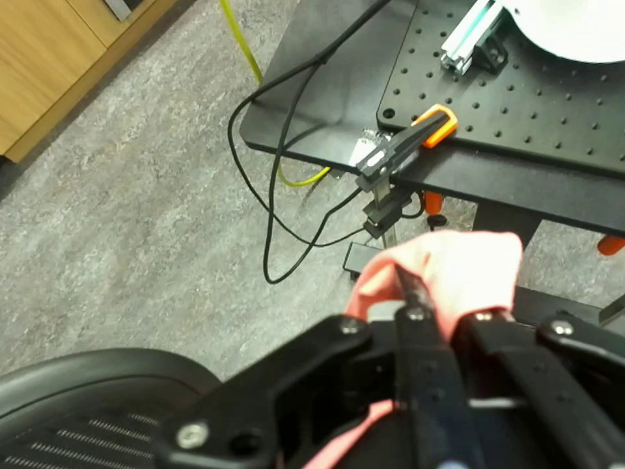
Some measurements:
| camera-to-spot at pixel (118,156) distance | 1.59 metres |
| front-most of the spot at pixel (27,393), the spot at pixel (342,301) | the spot at pixel (27,393) |
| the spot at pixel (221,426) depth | 0.09 metres |
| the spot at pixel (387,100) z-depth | 0.47 metres |
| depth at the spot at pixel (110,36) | 1.71 metres |
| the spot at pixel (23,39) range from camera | 1.50 metres |
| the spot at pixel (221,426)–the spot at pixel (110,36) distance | 1.91 metres |
